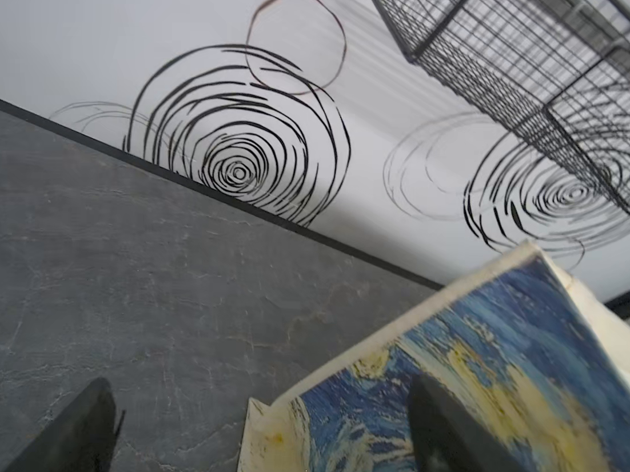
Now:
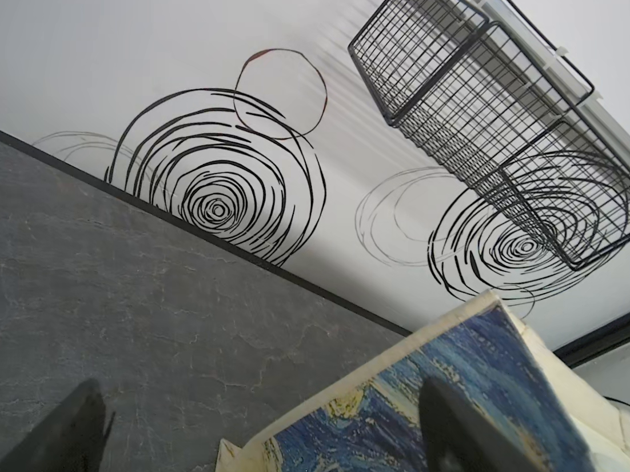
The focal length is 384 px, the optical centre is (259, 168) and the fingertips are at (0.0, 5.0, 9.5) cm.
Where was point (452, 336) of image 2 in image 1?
[485, 292]
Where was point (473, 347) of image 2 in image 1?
[509, 303]
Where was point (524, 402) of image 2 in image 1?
[569, 362]
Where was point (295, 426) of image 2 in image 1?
[320, 386]
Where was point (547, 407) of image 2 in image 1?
[596, 367]
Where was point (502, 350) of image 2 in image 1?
[543, 306]
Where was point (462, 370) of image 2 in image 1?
[496, 328]
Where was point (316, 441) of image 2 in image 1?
[341, 401]
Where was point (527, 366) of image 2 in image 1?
[572, 322]
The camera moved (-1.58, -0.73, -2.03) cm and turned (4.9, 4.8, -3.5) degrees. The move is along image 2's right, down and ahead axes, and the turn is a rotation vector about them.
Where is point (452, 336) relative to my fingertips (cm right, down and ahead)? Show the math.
In image 1: (485, 292)
Lens distortion: small, but non-square pixels can throw off triangulation
Depth ≈ 23.7 cm
Right of the camera ≈ 11.9 cm
Down from the camera ≈ 9.7 cm
Offset = (right, down, depth) − fingertips = (11.9, 9.7, 23.7) − (0.0, 5.0, 9.5) = (11.9, 4.7, 14.2) cm
Is that point where the fingertips would close? no
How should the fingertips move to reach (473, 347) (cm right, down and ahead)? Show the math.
In image 1: (509, 303)
Lens distortion: small
Without the rotation = (509, 303) rotated by (-4.9, -4.8, 3.5) degrees = (464, 348)
Disparity in x = 464 − 473 = -9 px, too small to triangulate
Depth ≈ 22.5 cm
Right of the camera ≈ 12.6 cm
Down from the camera ≈ 9.8 cm
Offset = (right, down, depth) − fingertips = (12.6, 9.8, 22.5) − (0.0, 5.0, 9.5) = (12.6, 4.8, 13.0) cm
Is that point where the fingertips would close? no
